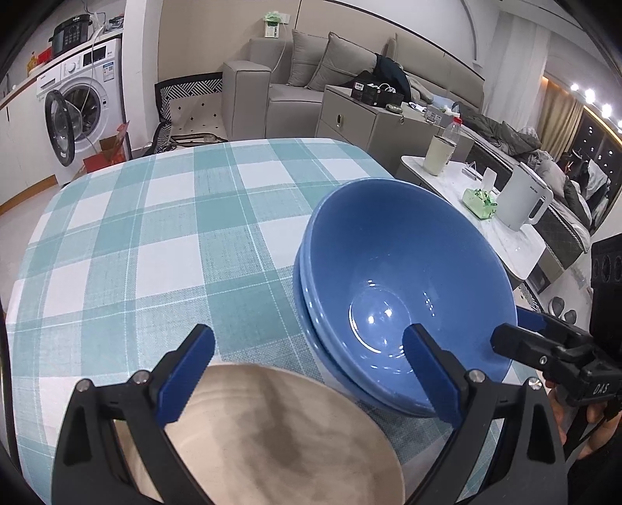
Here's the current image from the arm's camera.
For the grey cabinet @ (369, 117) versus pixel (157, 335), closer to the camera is pixel (157, 335).
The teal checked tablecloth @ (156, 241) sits 9.3 in from the camera.
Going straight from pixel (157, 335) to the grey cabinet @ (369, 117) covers 34.2 in.
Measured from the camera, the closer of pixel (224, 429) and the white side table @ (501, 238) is pixel (224, 429).
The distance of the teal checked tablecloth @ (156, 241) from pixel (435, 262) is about 11.7 in.
